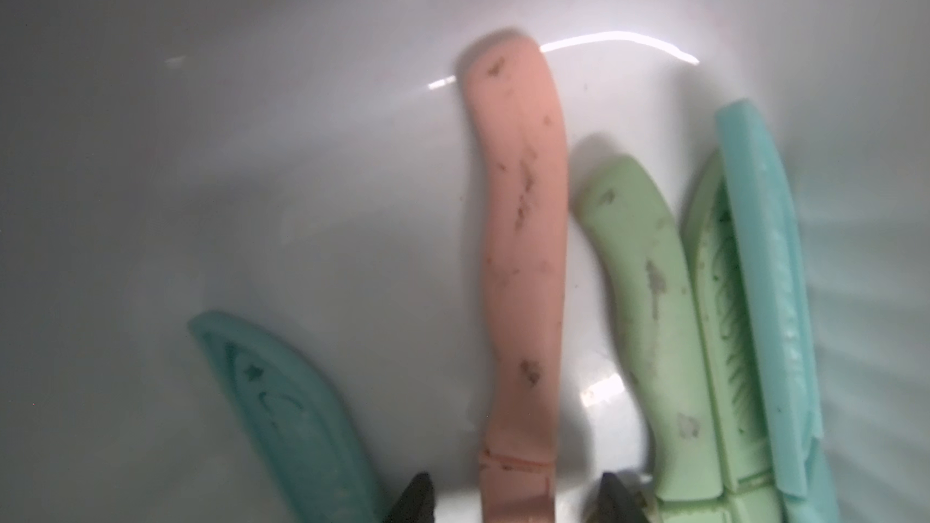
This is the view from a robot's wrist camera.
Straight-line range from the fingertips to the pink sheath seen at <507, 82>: 3.5 inches.
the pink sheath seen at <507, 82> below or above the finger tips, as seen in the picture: Above.
